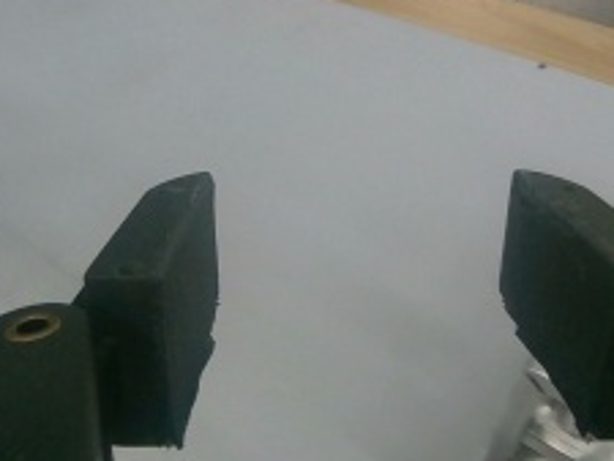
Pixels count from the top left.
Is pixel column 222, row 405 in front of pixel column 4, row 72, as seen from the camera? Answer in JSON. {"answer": true}
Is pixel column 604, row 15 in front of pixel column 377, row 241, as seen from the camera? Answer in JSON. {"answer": false}
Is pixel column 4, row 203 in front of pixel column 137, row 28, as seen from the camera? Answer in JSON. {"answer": true}
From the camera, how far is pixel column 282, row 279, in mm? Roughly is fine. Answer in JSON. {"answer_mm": 257}
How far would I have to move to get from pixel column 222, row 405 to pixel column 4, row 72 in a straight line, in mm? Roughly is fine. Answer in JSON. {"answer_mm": 274}
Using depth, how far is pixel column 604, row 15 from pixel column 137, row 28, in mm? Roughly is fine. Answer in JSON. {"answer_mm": 1702}
